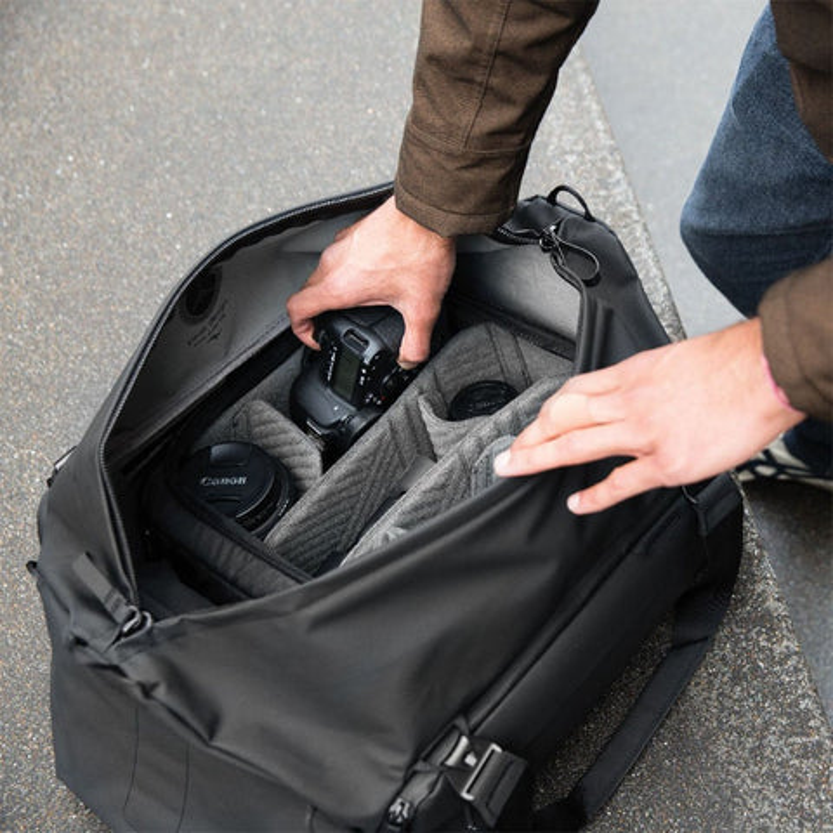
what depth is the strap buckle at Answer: 1.039 metres.
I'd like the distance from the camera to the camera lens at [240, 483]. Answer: 1.183 metres.
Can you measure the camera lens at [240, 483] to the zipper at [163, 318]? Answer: 0.135 metres.
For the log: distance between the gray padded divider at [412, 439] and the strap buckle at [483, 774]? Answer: 0.290 metres.
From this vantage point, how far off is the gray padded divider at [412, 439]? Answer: 1.238 metres.
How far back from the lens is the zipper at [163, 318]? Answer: 1.125 metres.
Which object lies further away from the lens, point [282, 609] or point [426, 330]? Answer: Point [426, 330].
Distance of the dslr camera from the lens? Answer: 1.213 metres.
